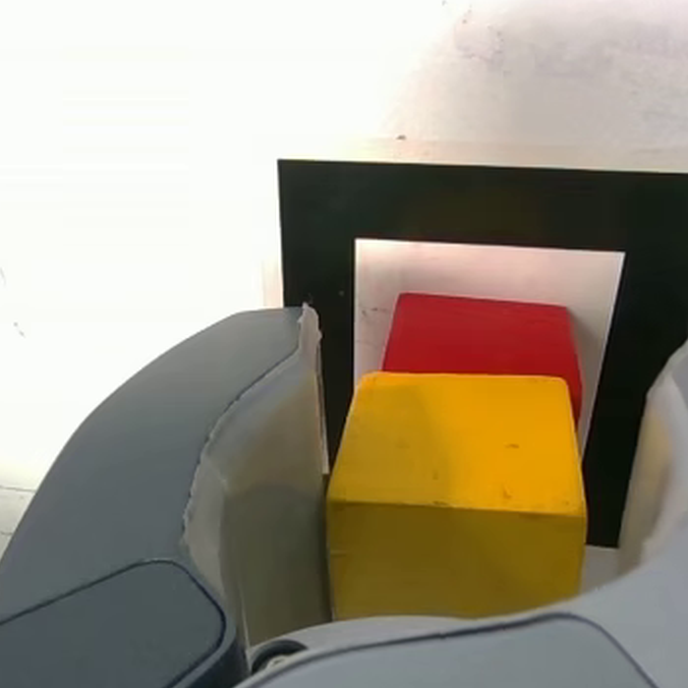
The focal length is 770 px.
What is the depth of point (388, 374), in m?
0.15
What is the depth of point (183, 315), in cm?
20.2
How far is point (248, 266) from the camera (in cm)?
19.1
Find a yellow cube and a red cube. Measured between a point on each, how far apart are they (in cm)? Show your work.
Yellow cube: pixel (455, 496), depth ≈ 11.9 cm
Red cube: pixel (484, 331), depth ≈ 17.0 cm
Gap across the image ≈ 3.3 cm
Depth gap = 17.0 - 11.9 = 5.1 cm
Distance = sqrt(gap across the image^2 + depth gap^2) = sqrt(3.3^2 + 5.1^2) = 6.1 cm
